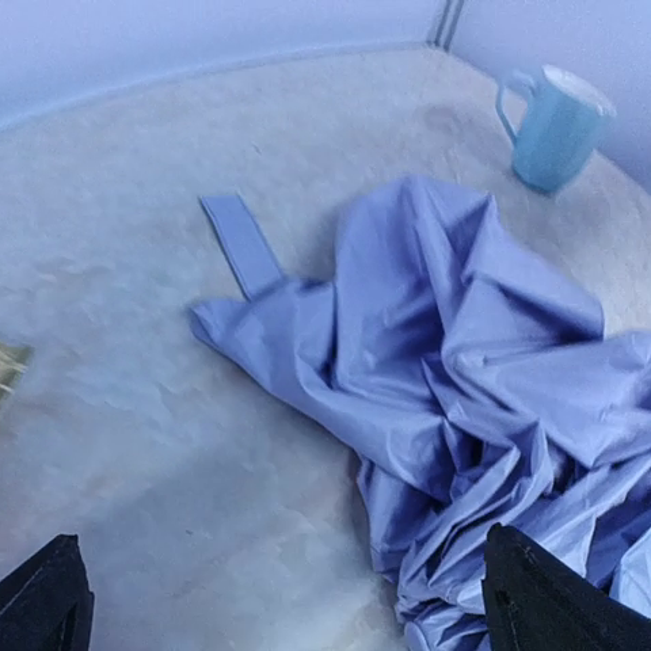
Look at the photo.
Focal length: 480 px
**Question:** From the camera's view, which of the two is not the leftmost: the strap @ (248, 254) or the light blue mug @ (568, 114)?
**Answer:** The light blue mug.

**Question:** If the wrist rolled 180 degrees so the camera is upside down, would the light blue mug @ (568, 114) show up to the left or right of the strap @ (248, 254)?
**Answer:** Left.

